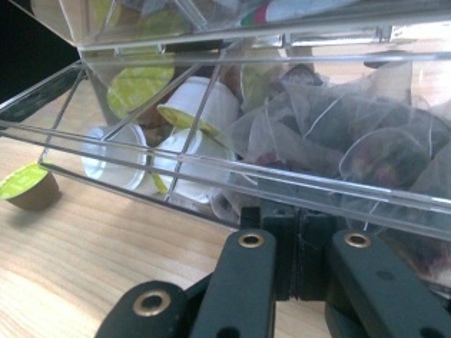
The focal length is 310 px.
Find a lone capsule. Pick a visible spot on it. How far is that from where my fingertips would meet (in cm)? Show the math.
Where the fingertips would meet: pixel (283, 189), depth ≈ 11.2 cm
Lone capsule: pixel (26, 186), depth ≈ 28.5 cm
Forward = object depth - fingertip depth = 28.5 - 11.2 = 17.3 cm
Right of the fingertips ≈ -22.3 cm
Down from the fingertips ≈ 0.8 cm
Distance = sqrt(forward^2 + right^2 + down^2) = sqrt(17.3^2 + (-22.3)^2 + 0.8^2) = 28.2 cm
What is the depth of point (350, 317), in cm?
6.7
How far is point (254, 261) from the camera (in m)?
0.064
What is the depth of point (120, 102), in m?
0.205
